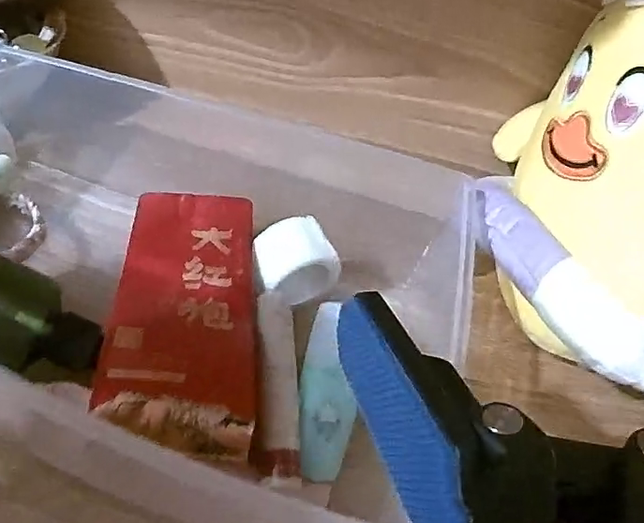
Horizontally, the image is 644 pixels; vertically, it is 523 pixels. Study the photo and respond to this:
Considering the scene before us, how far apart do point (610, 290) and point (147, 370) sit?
0.580 feet

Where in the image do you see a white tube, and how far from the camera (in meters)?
[277,375], 0.214 meters

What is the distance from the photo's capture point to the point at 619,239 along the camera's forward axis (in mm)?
211

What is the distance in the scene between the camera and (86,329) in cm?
21.1

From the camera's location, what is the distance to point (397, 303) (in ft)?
0.96

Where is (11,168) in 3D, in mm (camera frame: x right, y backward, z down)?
(-163, -271, -47)

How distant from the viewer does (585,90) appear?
235 mm

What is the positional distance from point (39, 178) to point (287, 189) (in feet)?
0.47

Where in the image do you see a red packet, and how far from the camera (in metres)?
[187, 319], 0.219 metres

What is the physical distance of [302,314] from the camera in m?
0.27

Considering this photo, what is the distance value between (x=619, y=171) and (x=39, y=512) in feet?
0.84

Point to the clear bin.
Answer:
(396, 253)

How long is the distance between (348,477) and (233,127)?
0.523 ft

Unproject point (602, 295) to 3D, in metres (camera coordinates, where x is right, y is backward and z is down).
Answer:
(0.111, -0.208, 0.018)

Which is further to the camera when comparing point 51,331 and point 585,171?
point 585,171

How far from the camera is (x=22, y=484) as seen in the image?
190mm

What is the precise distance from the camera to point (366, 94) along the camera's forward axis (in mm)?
352

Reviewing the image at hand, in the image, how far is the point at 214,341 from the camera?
0.21 meters

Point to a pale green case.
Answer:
(324, 408)

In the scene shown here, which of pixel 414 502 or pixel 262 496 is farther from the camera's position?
pixel 262 496

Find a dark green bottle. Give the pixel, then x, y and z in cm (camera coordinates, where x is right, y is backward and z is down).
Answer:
[10, 299], at (-11.4, -19.3, 1.7)

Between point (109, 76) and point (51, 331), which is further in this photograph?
point (109, 76)
